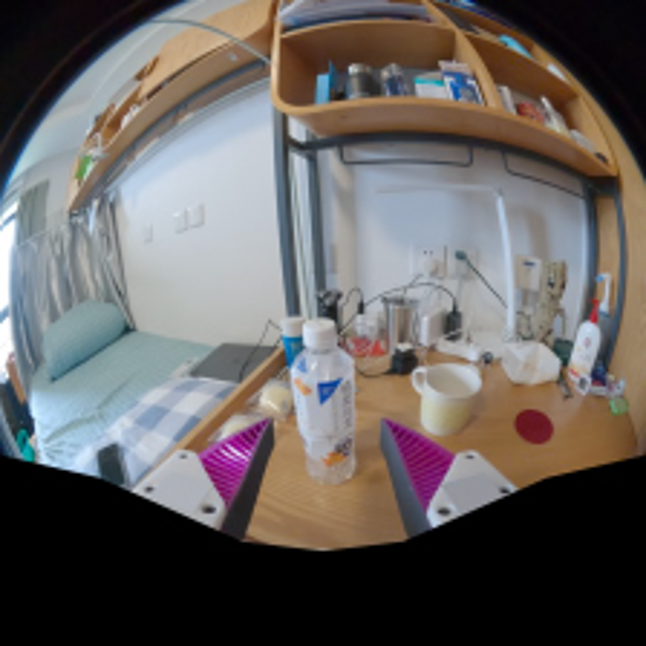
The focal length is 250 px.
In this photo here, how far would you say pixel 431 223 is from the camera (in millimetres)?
555

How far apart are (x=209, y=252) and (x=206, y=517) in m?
0.929

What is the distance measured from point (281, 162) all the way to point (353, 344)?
0.447 meters

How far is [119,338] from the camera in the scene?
1.152 metres

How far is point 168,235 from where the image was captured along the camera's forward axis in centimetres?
88.3

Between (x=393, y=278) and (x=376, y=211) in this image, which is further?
(x=393, y=278)

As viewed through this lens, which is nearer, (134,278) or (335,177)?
(335,177)

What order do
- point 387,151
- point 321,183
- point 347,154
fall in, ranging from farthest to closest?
1. point 321,183
2. point 347,154
3. point 387,151

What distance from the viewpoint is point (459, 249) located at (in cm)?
54.8

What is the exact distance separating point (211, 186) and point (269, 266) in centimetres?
38.6

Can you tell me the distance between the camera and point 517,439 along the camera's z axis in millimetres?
266

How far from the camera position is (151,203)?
0.865 m

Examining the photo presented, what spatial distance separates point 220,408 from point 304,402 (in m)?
0.205

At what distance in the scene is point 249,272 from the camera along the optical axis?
0.806 metres

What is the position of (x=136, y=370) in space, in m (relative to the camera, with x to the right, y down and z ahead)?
(-0.778, 0.203, 0.812)

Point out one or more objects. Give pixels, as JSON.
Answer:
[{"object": "bed", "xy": [102, 376]}, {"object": "wooden desk", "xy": [549, 462]}, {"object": "cream mug", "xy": [445, 396]}, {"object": "small dark red disc", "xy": [534, 425]}, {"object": "water bottle", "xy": [327, 396]}, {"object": "wooden shelf", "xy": [434, 116]}]

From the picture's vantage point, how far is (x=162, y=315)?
1.062 meters

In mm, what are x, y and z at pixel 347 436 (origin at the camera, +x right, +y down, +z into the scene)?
(23, 117, 238)
